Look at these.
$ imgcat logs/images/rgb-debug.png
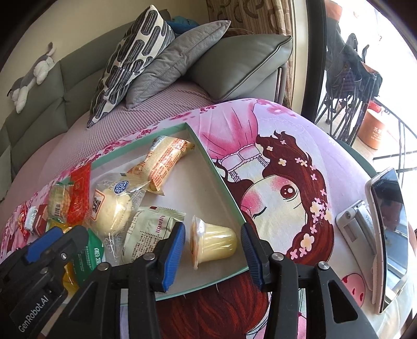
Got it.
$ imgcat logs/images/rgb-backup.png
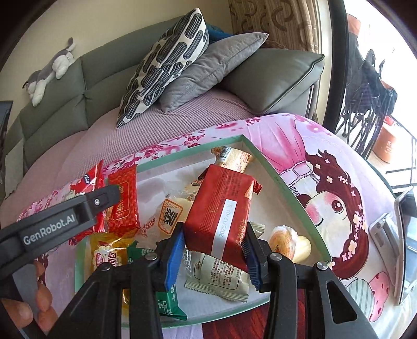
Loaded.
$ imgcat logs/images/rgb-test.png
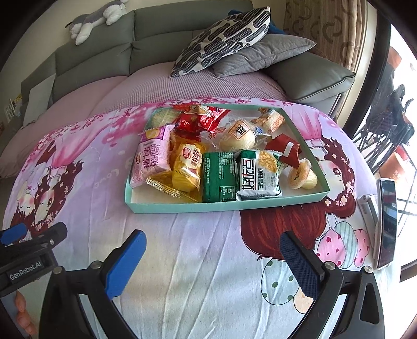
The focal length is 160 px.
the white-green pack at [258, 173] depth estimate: 19cm.
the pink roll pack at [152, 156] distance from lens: 20cm.
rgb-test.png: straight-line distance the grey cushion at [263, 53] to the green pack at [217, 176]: 51cm.
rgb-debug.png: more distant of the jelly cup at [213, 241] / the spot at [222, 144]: The spot at [222, 144].
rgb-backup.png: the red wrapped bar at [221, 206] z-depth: 11cm.
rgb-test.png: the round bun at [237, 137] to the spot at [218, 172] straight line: 6cm.
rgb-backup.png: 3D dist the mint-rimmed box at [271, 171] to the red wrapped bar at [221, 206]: 12cm.
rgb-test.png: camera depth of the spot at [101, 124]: 34cm.
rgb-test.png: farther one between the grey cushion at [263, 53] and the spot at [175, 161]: The grey cushion at [263, 53].
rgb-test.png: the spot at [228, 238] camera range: 19cm.
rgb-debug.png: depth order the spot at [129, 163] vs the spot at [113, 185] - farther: The spot at [129, 163].
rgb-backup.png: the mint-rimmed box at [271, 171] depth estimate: 20cm.
